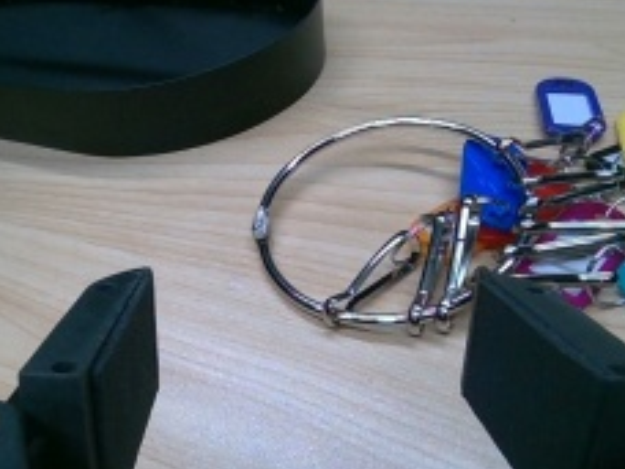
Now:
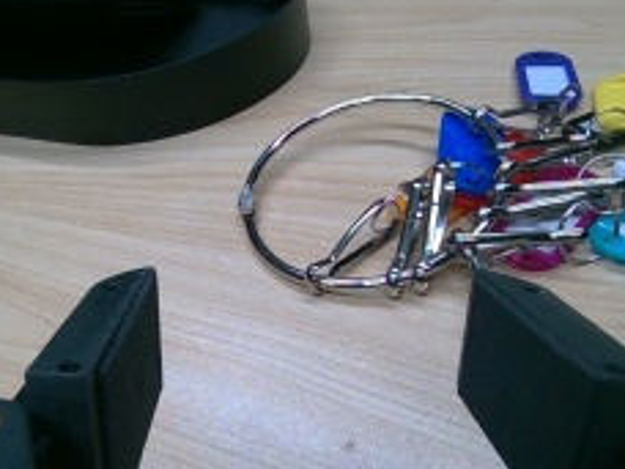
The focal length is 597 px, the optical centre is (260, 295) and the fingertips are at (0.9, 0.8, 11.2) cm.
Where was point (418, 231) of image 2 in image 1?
[441, 267]
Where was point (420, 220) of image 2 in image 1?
[443, 256]
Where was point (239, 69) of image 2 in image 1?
[255, 83]
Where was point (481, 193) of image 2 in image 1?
[506, 229]
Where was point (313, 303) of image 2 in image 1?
[330, 337]
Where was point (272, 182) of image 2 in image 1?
[286, 204]
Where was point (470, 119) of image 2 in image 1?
[493, 149]
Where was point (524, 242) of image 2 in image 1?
[551, 284]
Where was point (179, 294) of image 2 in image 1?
[189, 322]
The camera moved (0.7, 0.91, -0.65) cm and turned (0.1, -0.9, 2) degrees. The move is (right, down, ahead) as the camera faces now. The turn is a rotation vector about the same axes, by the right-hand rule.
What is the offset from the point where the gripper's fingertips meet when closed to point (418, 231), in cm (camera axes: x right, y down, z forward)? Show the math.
Same point in image 1: (441, 267)
Lens distortion: small
With the camera's turn undone = (441, 267) rotated by (-0.1, 0.9, -2) degrees = (450, 261)
Parallax in x = 450 - 418 = 32 px
Pixels from centre = 450 - 260 = 190 px
Depth = (focal length · move right - pixels from centre · move ahead) / parallax = (597 · 0.7 - 190 · (-0.65)) / 32 = (417.9 - (-123.5)) / 32 = 541.4 / 32 = 16.9 cm
Right of the camera = (x - centre x) · depth / focal length = (418 - 260) · 16.9 / 597 = 4.5 cm
Down from the camera = (y - centre y) · depth / focal length = (231 - 295) · 16.9 / 597 = -1.8 cm
From the fingertips = (right, down, depth) - fingertips = (4.5, -1.8, 16.9) - (0.9, 0.8, 11.2) = (3.6, -2.6, 5.7) cm
Between the fingers? no
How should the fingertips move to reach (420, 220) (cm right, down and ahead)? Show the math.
Same point in image 1: (443, 256)
Lens distortion: small
With the camera's turn undone = (443, 256) rotated by (-0.1, 0.9, -2) degrees = (452, 250)
Parallax in x = 452 - 420 = 32 px
Pixels from centre = 452 - 260 = 192 px
Depth = (focal length · move right - pixels from centre · move ahead) / parallax = (597 · 0.7 - 192 · (-0.65)) / 32 = (417.9 - (-124.8)) / 32 = 542.7 / 32 = 17.0 cm
Right of the camera = (x - centre x) · depth / focal length = (420 - 260) · 17.0 / 597 = 4.6 cm
Down from the camera = (y - centre y) · depth / focal length = (220 - 295) · 17.0 / 597 = -2.1 cm
From the fingertips = (right, down, depth) - fingertips = (4.6, -2.1, 17.0) - (0.9, 0.8, 11.2) = (3.7, -2.9, 5.8) cm
Between the fingers? no
